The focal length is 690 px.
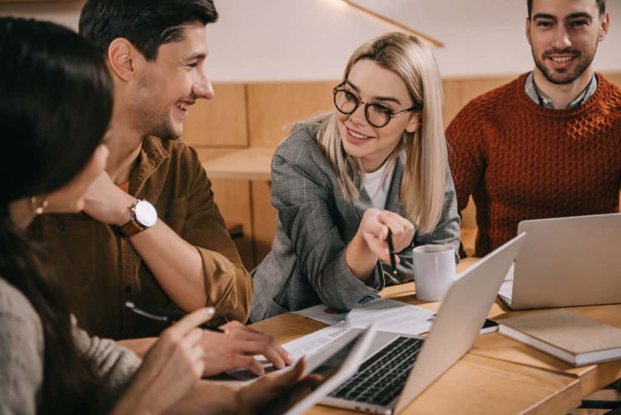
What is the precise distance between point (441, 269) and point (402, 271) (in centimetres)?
19

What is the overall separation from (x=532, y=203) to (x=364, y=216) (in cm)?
88

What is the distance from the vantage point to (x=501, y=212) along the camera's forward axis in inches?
85.1

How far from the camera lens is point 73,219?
139 cm

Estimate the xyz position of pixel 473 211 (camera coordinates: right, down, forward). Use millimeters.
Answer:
(710, 17, 3000)

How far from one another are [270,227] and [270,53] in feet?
3.14

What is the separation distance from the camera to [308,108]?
334 cm

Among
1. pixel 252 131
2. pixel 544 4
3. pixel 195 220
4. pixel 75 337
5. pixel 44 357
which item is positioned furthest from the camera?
pixel 252 131

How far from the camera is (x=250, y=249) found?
3.46 metres

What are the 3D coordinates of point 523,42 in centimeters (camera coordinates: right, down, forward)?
(97, -75, 313)

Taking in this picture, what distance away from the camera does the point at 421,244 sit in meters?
1.81

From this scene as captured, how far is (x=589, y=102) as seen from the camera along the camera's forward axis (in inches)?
81.1

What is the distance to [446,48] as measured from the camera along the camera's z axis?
3.27m

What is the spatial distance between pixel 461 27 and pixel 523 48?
30 centimetres

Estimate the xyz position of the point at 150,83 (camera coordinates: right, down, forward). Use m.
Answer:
(-0.32, -0.25, 1.38)

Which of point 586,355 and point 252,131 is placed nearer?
point 586,355

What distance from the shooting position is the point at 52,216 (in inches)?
54.2

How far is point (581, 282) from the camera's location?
1.41 m

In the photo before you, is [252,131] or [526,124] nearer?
[526,124]

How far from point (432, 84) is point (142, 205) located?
2.70ft

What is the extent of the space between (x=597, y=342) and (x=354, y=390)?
47 cm

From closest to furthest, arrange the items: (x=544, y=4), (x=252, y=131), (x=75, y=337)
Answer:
(x=75, y=337) → (x=544, y=4) → (x=252, y=131)

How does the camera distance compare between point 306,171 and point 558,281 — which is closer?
point 558,281
